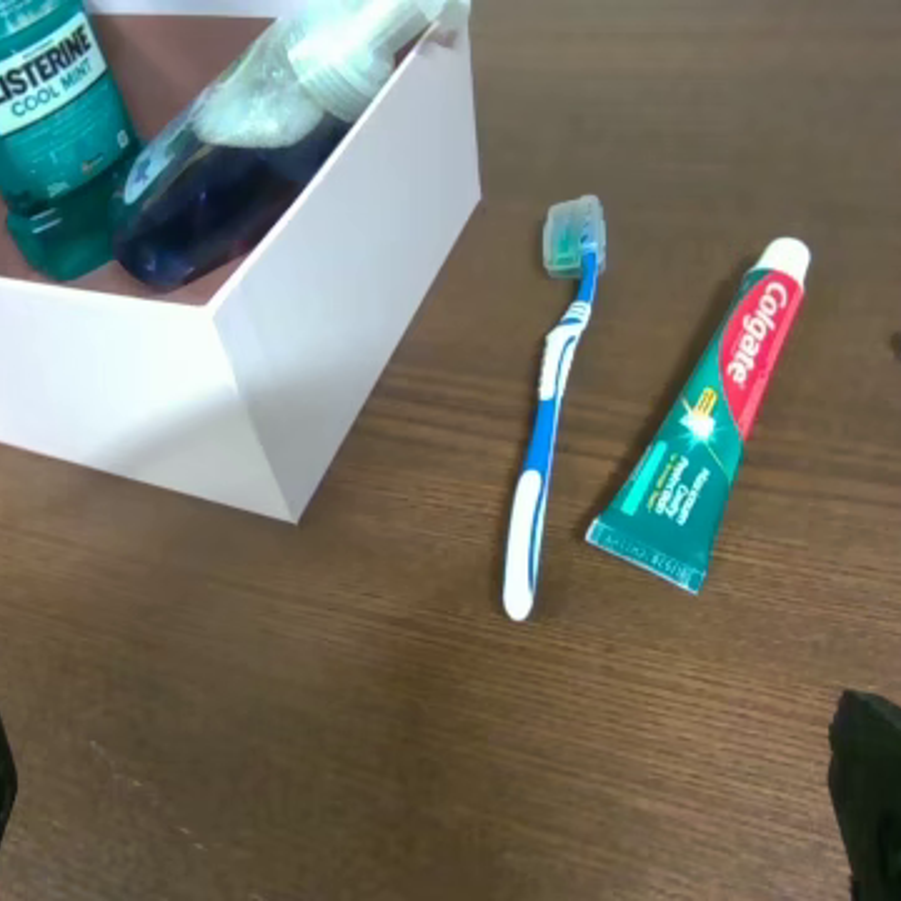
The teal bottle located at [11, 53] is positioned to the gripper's left.
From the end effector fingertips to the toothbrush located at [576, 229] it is 271 mm.
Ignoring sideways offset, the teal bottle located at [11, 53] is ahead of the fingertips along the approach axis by 271 mm.
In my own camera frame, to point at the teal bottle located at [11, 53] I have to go up.
